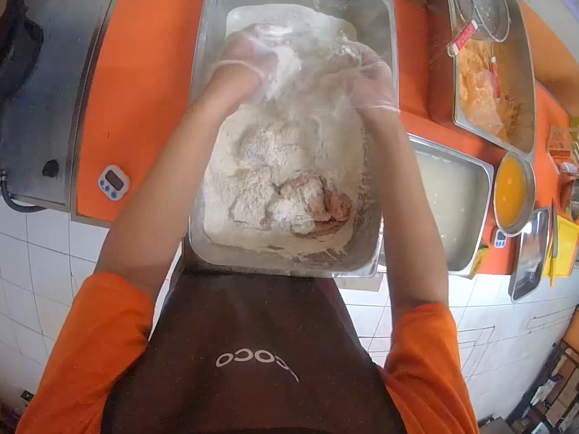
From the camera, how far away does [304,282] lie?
434 mm

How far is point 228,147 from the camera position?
1.627ft

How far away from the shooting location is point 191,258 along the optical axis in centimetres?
41.2

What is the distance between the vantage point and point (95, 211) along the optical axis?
0.49 metres

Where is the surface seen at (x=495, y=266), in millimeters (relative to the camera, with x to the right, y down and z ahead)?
(674, 162, 715)

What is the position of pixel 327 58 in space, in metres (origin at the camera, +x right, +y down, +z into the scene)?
(0.061, -0.225, 0.352)

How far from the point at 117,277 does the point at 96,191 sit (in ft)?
1.12

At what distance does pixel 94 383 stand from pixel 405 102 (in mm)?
748

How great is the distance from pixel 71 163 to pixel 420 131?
80.7 cm

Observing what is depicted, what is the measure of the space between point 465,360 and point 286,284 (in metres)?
2.89

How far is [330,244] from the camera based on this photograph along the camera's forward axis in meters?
0.54

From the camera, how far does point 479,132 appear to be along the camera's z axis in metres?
0.46

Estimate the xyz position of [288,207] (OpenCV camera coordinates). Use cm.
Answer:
(-0.1, -1.7, 48.9)

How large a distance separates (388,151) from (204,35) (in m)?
0.32

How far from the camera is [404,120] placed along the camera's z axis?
24.02 inches

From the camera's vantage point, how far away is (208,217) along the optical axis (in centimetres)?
48.8

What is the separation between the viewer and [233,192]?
0.48m
